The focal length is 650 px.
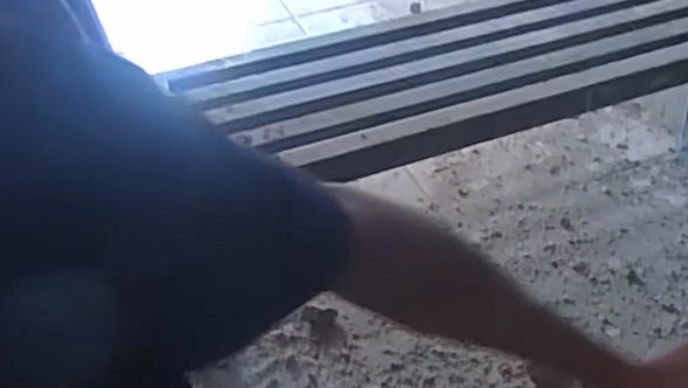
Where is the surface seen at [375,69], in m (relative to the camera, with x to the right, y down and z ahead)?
(0.036, -0.124, 0.679)

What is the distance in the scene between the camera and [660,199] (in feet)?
2.64

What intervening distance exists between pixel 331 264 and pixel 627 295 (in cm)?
46.7

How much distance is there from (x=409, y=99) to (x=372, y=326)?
25.8 cm

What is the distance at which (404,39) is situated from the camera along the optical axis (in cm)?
71.5

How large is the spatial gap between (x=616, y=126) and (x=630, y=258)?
298 millimetres

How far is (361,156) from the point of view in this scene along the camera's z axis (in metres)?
0.56

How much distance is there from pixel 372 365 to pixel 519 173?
37.6 centimetres

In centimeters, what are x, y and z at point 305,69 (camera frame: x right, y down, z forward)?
(-3.4, -12.6, 70.9)

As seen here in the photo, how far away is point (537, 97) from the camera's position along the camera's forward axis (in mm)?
577

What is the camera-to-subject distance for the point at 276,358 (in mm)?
713

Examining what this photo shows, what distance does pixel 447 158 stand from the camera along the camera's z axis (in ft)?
3.16

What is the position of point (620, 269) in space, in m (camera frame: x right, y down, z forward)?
(0.327, 0.088, 0.722)

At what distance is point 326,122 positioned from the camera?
0.61 metres

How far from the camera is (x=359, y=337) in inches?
28.16

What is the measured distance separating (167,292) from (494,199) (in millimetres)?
604

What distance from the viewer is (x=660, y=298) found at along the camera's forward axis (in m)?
0.68
